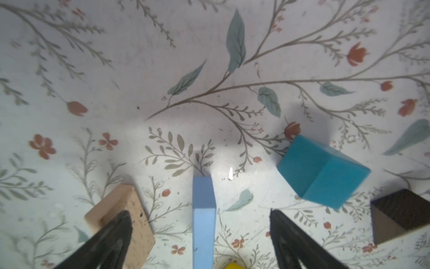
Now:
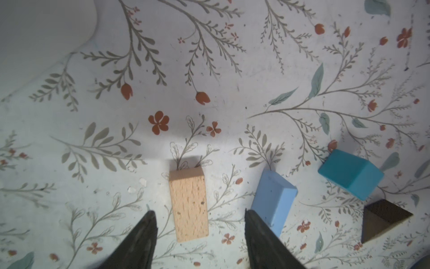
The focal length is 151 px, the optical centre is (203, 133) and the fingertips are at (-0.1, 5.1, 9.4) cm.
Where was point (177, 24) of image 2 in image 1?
[1, 25]
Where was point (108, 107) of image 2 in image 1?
out of view
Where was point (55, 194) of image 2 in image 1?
out of view
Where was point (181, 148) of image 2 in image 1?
[81, 169]
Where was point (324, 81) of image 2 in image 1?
[250, 38]
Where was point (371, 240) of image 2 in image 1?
[391, 240]
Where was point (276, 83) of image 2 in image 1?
[168, 63]
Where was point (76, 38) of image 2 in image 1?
out of view
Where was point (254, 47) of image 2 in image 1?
[114, 21]
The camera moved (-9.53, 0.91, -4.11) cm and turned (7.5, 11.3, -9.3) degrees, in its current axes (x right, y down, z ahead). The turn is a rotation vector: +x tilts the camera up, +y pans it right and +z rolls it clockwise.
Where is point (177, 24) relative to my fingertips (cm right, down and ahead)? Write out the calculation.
In image 1: (1, 25)
Lens distortion: small
With the camera's turn undone = (1, 25) rotated by (-7.5, -11.3, 9.3) degrees = (-51, -16)
Disparity in x = -51 − 177 = -228 px
Pixels from centre = -51 − 203 = -254 px
Depth = (focal length × move right − pixels from centre × move ahead) ÷ disparity = (151 × (-9.53) − (-254) × (-4.11)) ÷ (-228) = (-1439.03 − 1043.94) ÷ (-228) = -2482.97 ÷ (-228) = 10.9 cm
Right of the camera ≈ -1.8 cm
Down from the camera ≈ -7.3 cm
From the fingertips = (right, down, depth) − fingertips = (-1.8, -7.3, 10.9) − (-0.1, 5.1, 9.4) = (-1.7, -12.4, 1.5) cm
Between the fingers? no
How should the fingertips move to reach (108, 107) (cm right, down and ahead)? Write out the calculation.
In image 1: out of view, so can't triangulate
Estimated depth ≈ 11.2 cm
Right of the camera ≈ -6.9 cm
Down from the camera ≈ -1.8 cm
From the fingertips = (right, down, depth) − fingertips = (-6.9, -1.8, 11.2) − (-0.1, 5.1, 9.4) = (-6.8, -6.9, 1.8) cm
Between the fingers? no
